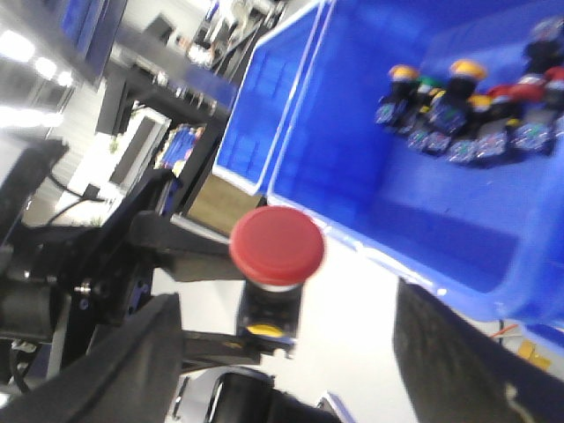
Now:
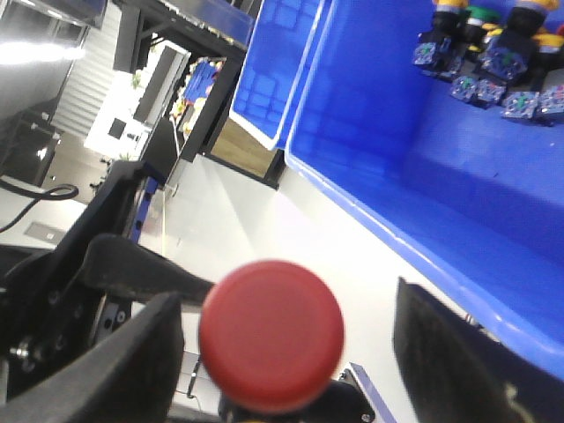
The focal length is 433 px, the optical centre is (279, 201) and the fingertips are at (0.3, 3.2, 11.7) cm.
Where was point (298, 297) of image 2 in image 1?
[295, 223]
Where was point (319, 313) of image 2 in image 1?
[309, 234]
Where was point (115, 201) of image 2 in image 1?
[147, 195]
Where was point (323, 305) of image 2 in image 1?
[312, 230]
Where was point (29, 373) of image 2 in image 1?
[84, 310]
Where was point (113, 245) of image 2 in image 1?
[152, 218]
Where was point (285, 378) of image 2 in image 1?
[287, 265]
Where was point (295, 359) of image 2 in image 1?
[294, 255]
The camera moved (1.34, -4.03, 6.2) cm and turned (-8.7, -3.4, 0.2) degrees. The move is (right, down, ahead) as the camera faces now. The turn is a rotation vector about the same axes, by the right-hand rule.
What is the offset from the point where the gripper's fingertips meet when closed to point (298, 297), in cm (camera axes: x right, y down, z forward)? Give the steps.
Same point in image 1: (295, 223)
Lens distortion: small
With the camera's turn undone = (295, 223) rotated by (8.7, 3.4, -0.2) degrees = (321, 157)
Shift in y = 157 - 297 = -140 px
Pixels from centre = 157 - 201 = -44 px
Depth = (focal length * move down - pixels from centre * move ahead) / shift = (433 * (-4.03) - (-44) * 6.2) / (-140) = (-1744.99 - (-272.8)) / (-140) = -1472.19 / (-140) = 10.5 cm
Right of the camera = (x - centre x) * depth / focal length = (298 - 279) * 10.5 / 433 = 0.5 cm
Down from the camera = (y - centre y) * depth / focal length = (297 - 201) * 10.5 / 433 = 2.3 cm
From the fingertips = (right, down, depth) - fingertips = (0.5, 2.3, 10.5) - (0.3, 3.2, 11.7) = (0.2, -0.9, -1.2) cm
Is that point where the fingertips would close? maybe
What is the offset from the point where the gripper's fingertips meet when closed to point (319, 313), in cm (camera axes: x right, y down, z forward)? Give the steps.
Same point in image 1: (309, 234)
Lens distortion: small
With the camera's turn undone = (309, 234) rotated by (8.7, 3.4, -0.2) degrees = (335, 168)
Shift in y = 168 - 313 = -145 px
Pixels from centre = 168 - 201 = -33 px
Depth = (focal length * move down - pixels from centre * move ahead) / shift = (433 * (-4.03) - (-33) * 6.2) / (-145) = (-1744.99 - (-204.6)) / (-145) = -1540.39 / (-145) = 10.6 cm
Right of the camera = (x - centre x) * depth / focal length = (319 - 279) * 10.6 / 433 = 1.0 cm
Down from the camera = (y - centre y) * depth / focal length = (313 - 201) * 10.6 / 433 = 2.7 cm
From the fingertips = (right, down, depth) - fingertips = (1.0, 2.7, 10.6) - (0.3, 3.2, 11.7) = (0.7, -0.5, -1.1) cm
Is that point where the fingertips would close? yes
